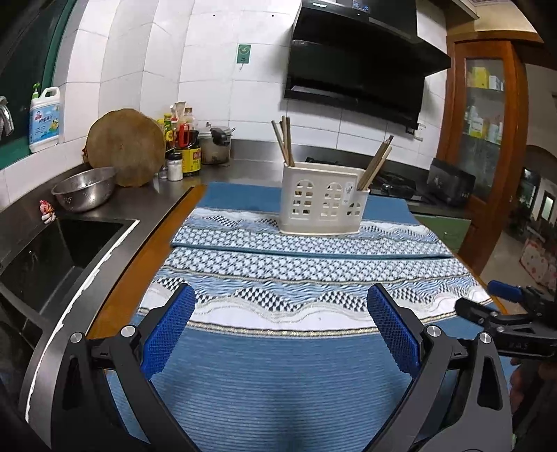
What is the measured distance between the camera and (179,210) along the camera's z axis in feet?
1.719

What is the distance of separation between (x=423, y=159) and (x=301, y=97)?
1010mm

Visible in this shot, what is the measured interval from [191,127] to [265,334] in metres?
0.836

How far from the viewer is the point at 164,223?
18.25 inches

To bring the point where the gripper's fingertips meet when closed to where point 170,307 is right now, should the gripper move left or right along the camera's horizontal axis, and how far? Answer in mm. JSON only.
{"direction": "left", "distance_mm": 49}

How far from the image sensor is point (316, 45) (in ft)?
2.796

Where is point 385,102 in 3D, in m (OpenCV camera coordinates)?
(0.633, -0.746, 1.031)

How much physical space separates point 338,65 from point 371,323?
1.232 m

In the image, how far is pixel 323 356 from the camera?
218 millimetres

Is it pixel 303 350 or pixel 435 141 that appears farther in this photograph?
pixel 435 141

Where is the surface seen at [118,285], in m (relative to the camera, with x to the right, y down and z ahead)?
(-0.267, 0.100, 0.268)

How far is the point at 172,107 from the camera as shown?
0.893 metres

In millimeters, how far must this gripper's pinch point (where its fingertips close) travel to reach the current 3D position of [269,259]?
247

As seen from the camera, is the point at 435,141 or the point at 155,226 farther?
the point at 435,141

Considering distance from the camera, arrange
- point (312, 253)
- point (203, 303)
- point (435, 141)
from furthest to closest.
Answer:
point (435, 141)
point (312, 253)
point (203, 303)

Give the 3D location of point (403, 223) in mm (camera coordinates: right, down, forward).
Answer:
(370, -4, 573)

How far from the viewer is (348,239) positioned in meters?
0.465

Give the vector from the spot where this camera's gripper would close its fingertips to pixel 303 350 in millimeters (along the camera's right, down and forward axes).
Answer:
(28, 116, 96)

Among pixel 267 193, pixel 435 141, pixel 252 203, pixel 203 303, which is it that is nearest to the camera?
pixel 203 303

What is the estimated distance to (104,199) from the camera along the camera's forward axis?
1.715 feet

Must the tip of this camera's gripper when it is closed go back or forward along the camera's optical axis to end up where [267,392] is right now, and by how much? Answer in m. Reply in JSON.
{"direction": "forward", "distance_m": 0.042}

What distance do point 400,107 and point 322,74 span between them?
0.539 metres

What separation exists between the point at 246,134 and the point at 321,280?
1.062 m

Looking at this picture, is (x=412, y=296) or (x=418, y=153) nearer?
(x=412, y=296)

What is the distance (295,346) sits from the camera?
230 mm

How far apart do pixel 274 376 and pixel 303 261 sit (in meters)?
0.221

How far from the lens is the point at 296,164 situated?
445mm
